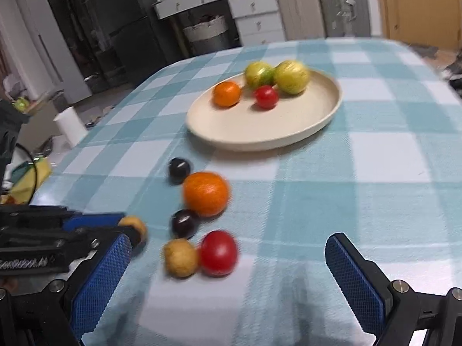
A laser rangefinder at the camera fires one pulse that strikes both the red tomato at (x=217, y=247) and the small orange at (x=226, y=93). Does the reflection off the red tomato at (x=217, y=247) come back later?
(A) no (B) yes
A
If a point cloud filter discards everything nearer than a cutoff distance, which of the red tomato at (x=217, y=247) or the small orange at (x=226, y=93) could survive while the other is cut?
(A) the red tomato (B) the small orange
B
